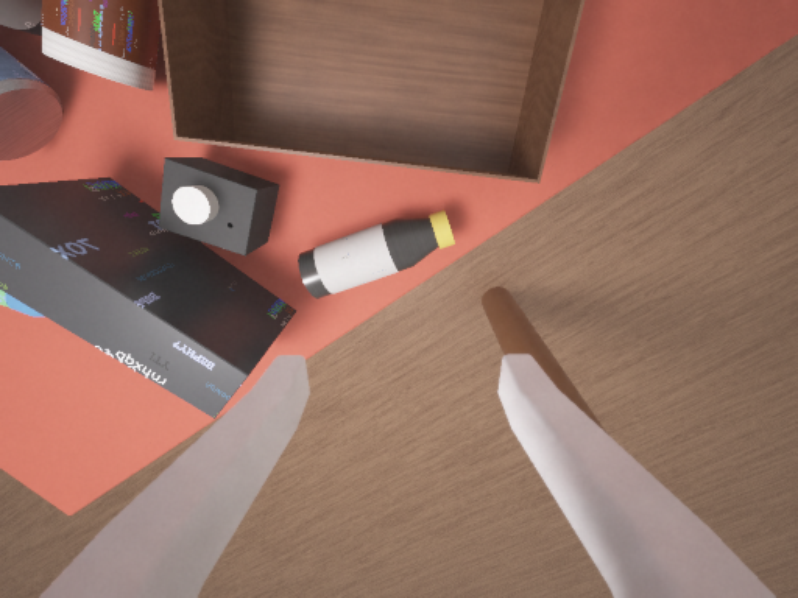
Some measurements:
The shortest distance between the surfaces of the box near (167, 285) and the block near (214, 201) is 16mm.
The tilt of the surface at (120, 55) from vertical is 34 degrees.
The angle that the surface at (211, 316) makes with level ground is 90 degrees.
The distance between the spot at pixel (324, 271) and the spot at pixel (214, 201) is 96mm.
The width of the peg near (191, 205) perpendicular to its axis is 27mm.
